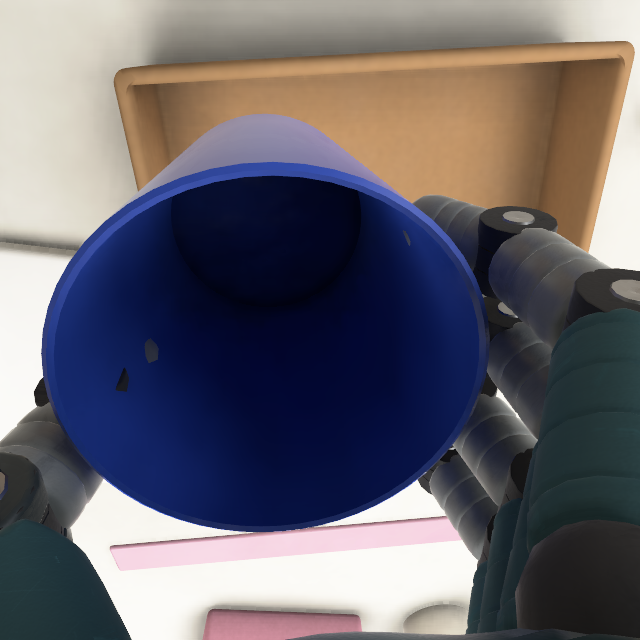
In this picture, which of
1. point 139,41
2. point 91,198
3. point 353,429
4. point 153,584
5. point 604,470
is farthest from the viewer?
point 153,584

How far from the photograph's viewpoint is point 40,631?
0.224ft

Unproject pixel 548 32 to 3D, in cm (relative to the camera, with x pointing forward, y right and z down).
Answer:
(31.9, 14.9, -18.7)

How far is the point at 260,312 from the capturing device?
19.5 cm

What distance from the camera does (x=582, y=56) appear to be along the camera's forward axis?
264mm

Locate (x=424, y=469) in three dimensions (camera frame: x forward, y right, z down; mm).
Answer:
(109, 23, 33)

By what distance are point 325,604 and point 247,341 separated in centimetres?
65.4

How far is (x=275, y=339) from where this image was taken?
17.9cm

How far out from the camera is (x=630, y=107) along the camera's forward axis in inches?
13.71

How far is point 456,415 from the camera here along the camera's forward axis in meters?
0.10

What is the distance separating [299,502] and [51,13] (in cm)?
32.8

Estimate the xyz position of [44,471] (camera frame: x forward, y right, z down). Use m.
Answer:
(0.096, -0.054, 0.030)

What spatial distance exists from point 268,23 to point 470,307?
0.29 m

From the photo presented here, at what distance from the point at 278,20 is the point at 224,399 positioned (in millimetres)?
263

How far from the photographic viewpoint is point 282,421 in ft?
0.47

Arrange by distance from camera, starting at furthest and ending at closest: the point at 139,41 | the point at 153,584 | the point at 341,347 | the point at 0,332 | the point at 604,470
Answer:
the point at 153,584 → the point at 0,332 → the point at 139,41 → the point at 341,347 → the point at 604,470

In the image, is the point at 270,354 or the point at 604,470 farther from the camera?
the point at 270,354

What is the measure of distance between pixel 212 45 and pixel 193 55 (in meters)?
0.01

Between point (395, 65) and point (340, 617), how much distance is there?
0.71 m

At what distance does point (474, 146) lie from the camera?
1.134 ft

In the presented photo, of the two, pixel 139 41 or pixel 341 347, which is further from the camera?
pixel 139 41

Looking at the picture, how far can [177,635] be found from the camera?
0.71 metres

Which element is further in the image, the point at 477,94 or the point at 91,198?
the point at 91,198
